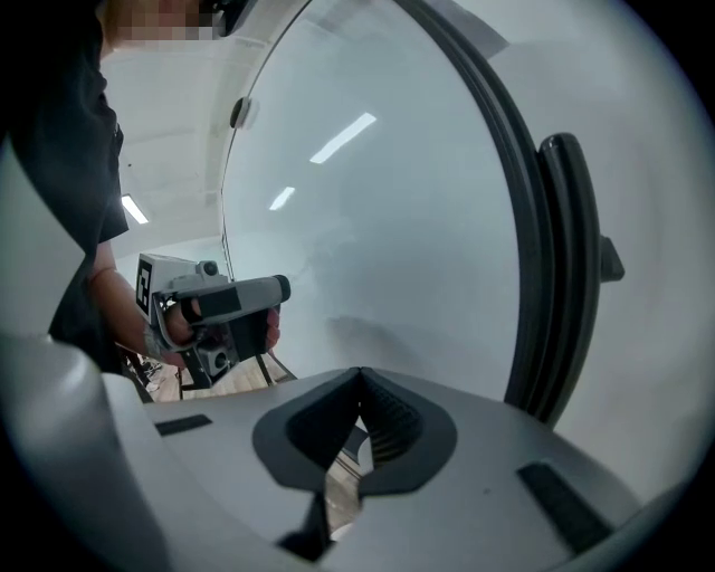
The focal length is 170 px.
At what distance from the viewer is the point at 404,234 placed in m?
0.128

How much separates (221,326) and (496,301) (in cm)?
22.8

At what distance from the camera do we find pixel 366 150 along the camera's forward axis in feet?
0.433

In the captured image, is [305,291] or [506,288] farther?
[305,291]

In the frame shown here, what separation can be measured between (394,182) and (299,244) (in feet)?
0.568

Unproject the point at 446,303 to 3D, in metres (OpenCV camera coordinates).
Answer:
(0.064, 0.013, 0.116)

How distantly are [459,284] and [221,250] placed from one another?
477.0 centimetres

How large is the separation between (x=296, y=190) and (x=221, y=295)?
0.190 meters

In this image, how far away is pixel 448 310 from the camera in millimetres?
116

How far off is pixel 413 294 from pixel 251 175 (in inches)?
19.61

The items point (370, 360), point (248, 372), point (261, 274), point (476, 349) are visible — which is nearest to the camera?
point (476, 349)

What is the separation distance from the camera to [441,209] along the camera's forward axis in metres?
0.104

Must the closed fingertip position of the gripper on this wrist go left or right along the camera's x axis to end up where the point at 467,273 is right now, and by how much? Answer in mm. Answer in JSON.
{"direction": "right", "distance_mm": 79}

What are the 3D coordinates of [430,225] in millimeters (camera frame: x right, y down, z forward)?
(51, -43, 112)

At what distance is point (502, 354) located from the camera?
9.2cm

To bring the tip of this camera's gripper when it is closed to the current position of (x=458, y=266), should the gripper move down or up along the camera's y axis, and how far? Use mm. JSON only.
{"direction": "up", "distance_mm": 66}

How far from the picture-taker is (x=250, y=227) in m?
0.425

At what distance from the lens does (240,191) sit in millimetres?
460

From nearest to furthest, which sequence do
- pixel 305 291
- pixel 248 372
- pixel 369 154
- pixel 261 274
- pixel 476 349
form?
pixel 476 349 < pixel 369 154 < pixel 305 291 < pixel 261 274 < pixel 248 372

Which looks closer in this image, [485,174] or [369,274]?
[485,174]

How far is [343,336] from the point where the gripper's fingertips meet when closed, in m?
0.111

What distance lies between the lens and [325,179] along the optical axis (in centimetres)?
17.8

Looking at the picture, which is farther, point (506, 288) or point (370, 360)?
point (370, 360)

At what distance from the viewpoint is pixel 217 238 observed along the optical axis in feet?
10.808

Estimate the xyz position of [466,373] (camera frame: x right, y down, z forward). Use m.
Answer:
(0.085, 0.070, 0.112)

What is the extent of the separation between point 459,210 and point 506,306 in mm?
69

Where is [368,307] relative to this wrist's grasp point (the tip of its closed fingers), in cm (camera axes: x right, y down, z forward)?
(1.6, -3.0, 6.7)
